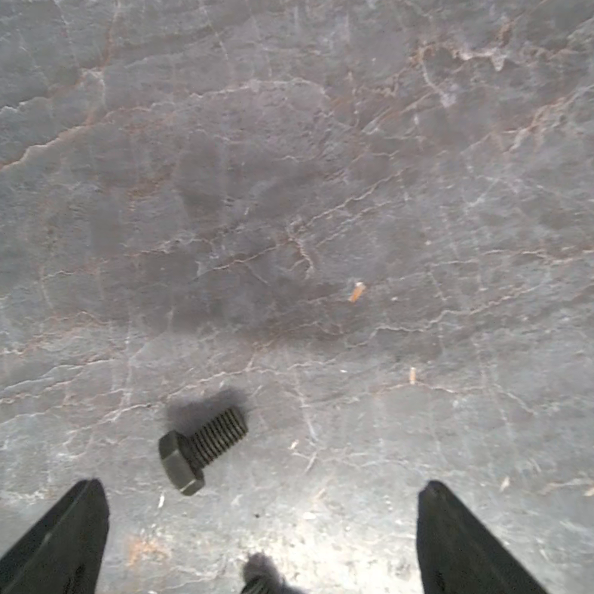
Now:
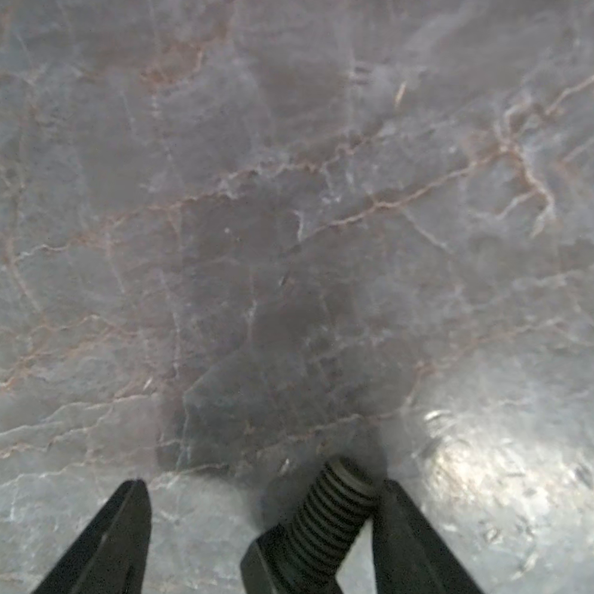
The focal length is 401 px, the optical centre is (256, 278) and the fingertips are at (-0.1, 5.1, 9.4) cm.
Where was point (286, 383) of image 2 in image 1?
[187, 353]
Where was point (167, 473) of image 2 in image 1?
[113, 411]
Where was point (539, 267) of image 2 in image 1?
[309, 295]
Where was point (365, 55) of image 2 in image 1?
[231, 194]
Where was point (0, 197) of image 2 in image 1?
[42, 244]
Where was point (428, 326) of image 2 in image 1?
[259, 323]
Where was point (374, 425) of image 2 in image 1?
[232, 378]
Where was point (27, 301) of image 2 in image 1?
[45, 302]
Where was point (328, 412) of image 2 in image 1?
[208, 371]
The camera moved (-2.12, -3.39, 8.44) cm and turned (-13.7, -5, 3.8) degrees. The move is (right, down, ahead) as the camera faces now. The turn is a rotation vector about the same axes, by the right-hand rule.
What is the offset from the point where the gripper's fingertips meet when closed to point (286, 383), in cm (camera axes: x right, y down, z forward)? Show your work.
Same point in image 1: (187, 353)
Lens distortion: small
With the camera's turn undone = (187, 353) rotated by (13.7, 5, -3.8) degrees = (225, 259)
Shift in y = 259 - 383 = -124 px
Pixels from centre = 259 - 278 = -19 px
Depth = (focal length * move down - pixels from centre * move ahead) / shift = (401 * (-3.39) - (-19) * 8.44) / (-124) = (-1359.39 - (-160.36)) / (-124) = -1199.03 / (-124) = 9.7 cm
Right of the camera = (x - centre x) * depth / focal length = (286 - 256) * 9.7 / 401 = 0.7 cm
Down from the camera = (y - centre y) * depth / focal length = (383 - 278) * 9.7 / 401 = 2.5 cm
From the fingertips = (right, down, depth) - fingertips = (0.7, 2.5, 9.7) - (-0.1, 5.1, 9.4) = (0.8, -2.6, 0.3) cm
Between the fingers? no
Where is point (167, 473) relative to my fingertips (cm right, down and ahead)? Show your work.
Same point in image 1: (113, 411)
Lens distortion: small
With the camera's turn undone = (113, 411) rotated by (13.7, 5, -3.8) degrees = (163, 316)
Shift in y = 316 - 473 = -157 px
Pixels from centre = 316 - 278 = 38 px
Depth = (focal length * move down - pixels from centre * move ahead) / shift = (401 * (-3.39) - 38 * 8.44) / (-157) = (-1359.39 - 320.72) / (-157) = -1680.11 / (-157) = 10.7 cm
Right of the camera ≈ -2.4 cm
Down from the camera ≈ 4.9 cm
From the fingertips = (right, down, depth) - fingertips = (-2.4, 4.9, 10.7) - (-0.1, 5.1, 9.4) = (-2.3, -0.2, 1.3) cm
Between the fingers? maybe
